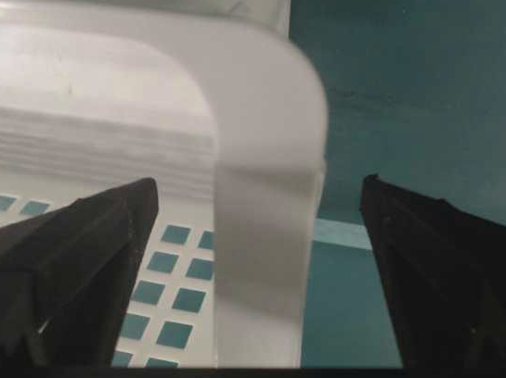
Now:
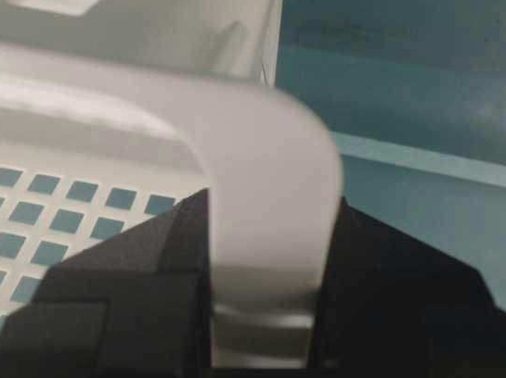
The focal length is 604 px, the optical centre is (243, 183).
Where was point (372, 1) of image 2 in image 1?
[334, 66]
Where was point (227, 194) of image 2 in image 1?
moved
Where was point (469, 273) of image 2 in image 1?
on the gripper
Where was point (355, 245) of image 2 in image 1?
on the gripper
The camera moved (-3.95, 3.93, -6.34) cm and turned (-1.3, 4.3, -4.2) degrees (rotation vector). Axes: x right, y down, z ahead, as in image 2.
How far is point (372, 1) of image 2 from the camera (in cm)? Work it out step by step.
Same point in image 1: (334, 66)
Lens distortion: small
Without the rotation = (334, 66) rotated by (1.3, -4.3, 4.2) degrees = (297, 58)
Shift in x = 297 − 372 = -75 px
Pixels from centre = 297 − 243 = 54 px
Depth = (focal length × move right − pixels from centre × move ahead) ÷ shift = (604 × (-3.95) − 54 × (-6.34)) ÷ (-75) = (-2385.8 − (-342.36)) ÷ (-75) = -2043.44 ÷ (-75) = 27.2 cm
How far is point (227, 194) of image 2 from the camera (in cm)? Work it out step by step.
Same point in image 1: it moved, so can't triangulate
Depth by eye ≈ 9.5 cm
